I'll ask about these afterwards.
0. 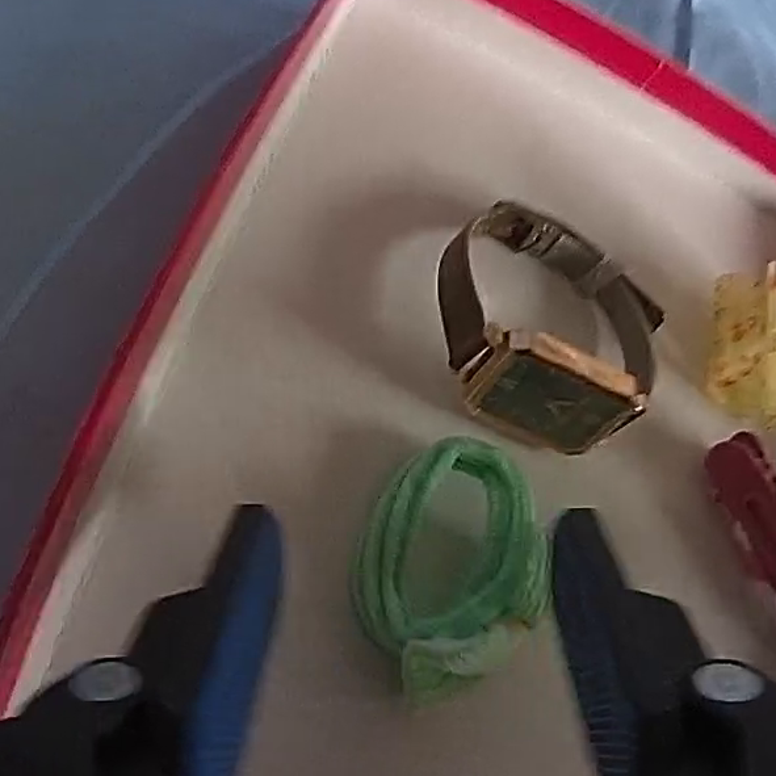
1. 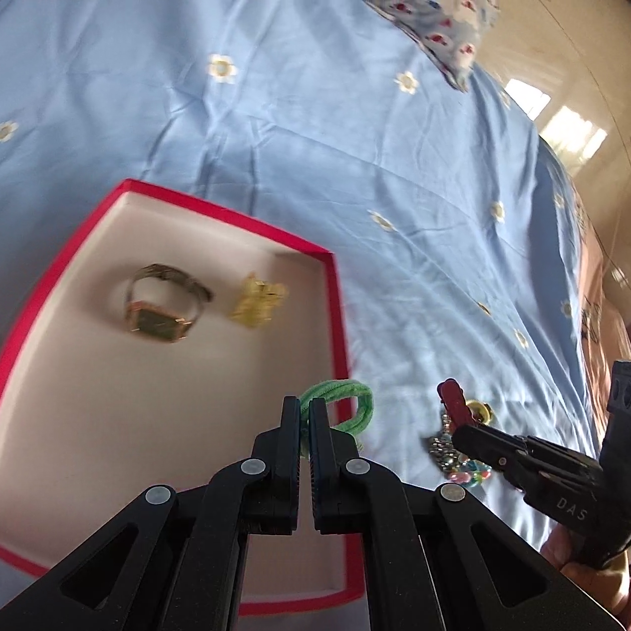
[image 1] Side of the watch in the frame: left.
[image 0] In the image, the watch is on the right.
